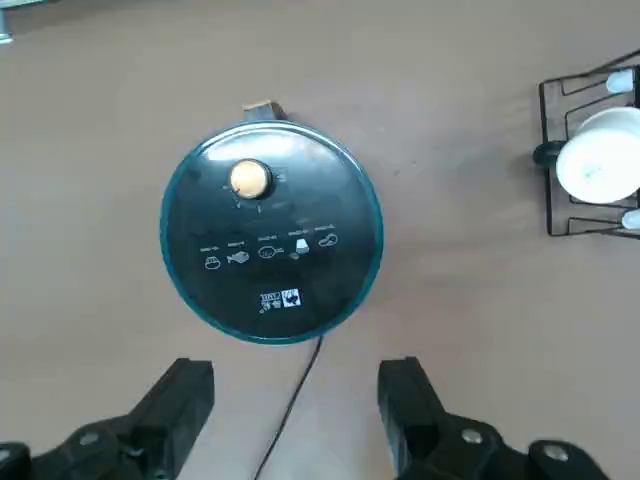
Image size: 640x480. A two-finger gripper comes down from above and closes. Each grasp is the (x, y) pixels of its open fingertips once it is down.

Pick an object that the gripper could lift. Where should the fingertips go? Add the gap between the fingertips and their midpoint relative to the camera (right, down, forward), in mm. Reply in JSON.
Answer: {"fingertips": [[254, 211], [255, 150]], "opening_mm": 54, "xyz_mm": [-60, -56, 344]}

